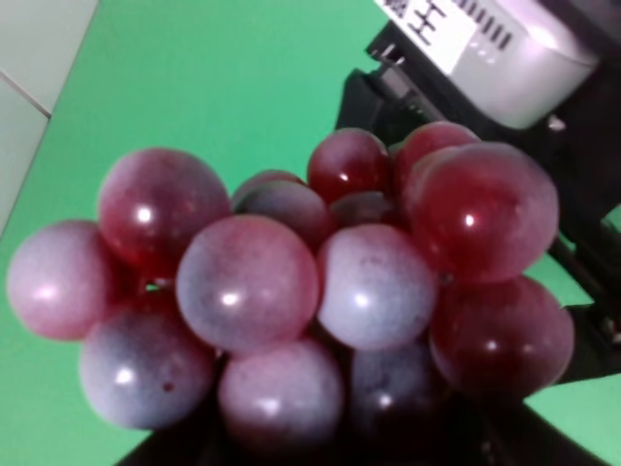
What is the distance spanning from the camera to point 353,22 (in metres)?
0.508

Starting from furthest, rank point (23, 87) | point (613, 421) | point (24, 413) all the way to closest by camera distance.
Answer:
point (23, 87) > point (24, 413) > point (613, 421)

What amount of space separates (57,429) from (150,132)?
245mm

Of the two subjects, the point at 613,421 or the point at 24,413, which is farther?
the point at 24,413

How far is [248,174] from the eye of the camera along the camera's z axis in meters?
0.481

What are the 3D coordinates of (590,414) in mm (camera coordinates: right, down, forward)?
(190, 125, 404)

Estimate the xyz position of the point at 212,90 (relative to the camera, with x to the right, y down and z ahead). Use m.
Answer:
(-0.083, -0.119, 0.508)

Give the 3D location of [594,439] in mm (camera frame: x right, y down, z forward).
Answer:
(191, 140, 399)

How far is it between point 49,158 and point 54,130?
0.087 feet

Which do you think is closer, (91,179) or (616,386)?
(616,386)

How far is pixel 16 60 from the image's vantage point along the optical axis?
49.4 centimetres

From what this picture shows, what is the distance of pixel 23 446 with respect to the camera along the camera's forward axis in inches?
17.53

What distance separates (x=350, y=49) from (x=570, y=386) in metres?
0.310

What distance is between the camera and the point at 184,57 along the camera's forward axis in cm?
52.1

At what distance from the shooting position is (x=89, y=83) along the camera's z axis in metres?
0.528

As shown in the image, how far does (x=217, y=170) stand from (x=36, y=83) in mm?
179

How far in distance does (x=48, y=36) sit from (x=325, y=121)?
0.257m

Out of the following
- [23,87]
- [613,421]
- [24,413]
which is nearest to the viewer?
[613,421]

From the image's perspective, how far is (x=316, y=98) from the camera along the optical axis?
0.492m

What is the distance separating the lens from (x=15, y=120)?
0.502 m

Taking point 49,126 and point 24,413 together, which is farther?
point 49,126

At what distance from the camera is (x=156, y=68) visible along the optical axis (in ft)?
1.713

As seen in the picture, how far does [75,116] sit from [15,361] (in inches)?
8.27
